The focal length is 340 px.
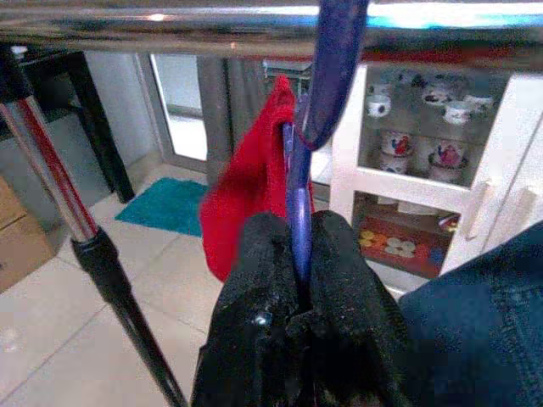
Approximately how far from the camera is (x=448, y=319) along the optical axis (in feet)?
1.040

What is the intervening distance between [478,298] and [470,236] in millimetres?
436

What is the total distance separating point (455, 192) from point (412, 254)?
28.5cm

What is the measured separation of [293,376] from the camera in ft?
0.195

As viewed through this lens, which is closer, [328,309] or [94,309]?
[328,309]

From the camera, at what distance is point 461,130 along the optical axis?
64.0cm

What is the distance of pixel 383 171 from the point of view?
0.729m

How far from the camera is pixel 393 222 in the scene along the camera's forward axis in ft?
2.787

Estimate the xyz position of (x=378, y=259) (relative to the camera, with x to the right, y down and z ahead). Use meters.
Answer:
(0.296, 0.171, 0.939)

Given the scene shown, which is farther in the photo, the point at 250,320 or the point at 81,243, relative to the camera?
the point at 81,243

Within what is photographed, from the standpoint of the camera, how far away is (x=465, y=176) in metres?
0.666

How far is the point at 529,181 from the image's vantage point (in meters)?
0.572

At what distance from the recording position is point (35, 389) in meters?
0.858

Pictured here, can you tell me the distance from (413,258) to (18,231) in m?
1.242

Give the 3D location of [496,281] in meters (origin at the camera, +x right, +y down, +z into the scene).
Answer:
(0.186, 0.069, 0.279)

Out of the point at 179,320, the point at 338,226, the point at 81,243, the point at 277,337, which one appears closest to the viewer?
the point at 277,337

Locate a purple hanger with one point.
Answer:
(299, 196)

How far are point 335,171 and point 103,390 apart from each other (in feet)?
2.554
